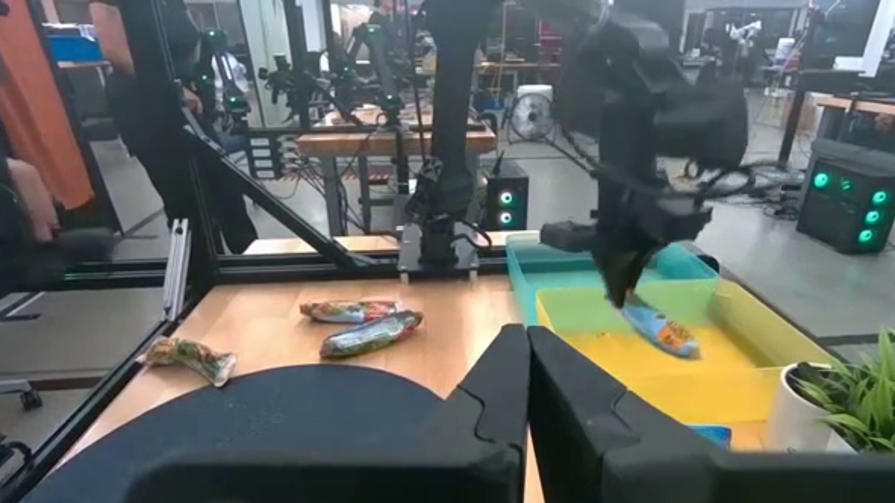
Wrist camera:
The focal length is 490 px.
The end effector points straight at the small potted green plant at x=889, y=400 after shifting 10.4 in to the right and 5.4 in down.
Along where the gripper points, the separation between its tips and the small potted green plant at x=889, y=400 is 6.8 in.
